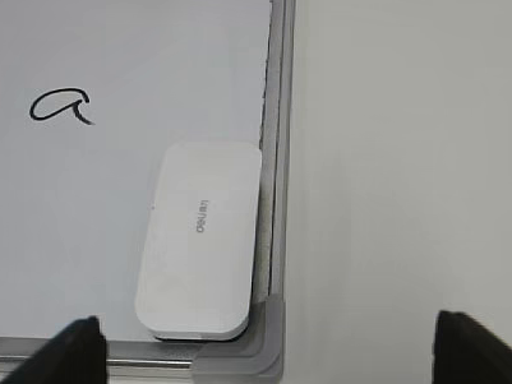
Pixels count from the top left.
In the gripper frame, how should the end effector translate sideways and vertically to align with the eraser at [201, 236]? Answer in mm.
35 mm left and 87 mm down
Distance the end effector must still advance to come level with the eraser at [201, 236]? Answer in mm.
241 mm
